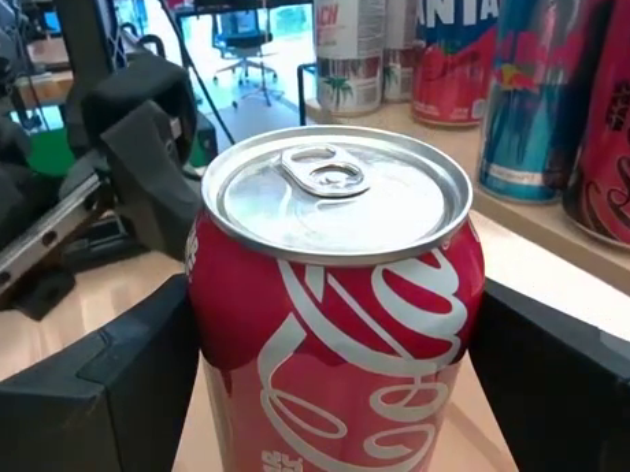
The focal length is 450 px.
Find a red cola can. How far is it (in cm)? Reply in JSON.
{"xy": [336, 255], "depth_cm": 7.6}
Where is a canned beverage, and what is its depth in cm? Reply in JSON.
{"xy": [348, 0], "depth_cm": 33.8}
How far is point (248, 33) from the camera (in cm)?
384.5
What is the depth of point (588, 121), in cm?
19.8
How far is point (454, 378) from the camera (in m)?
0.09
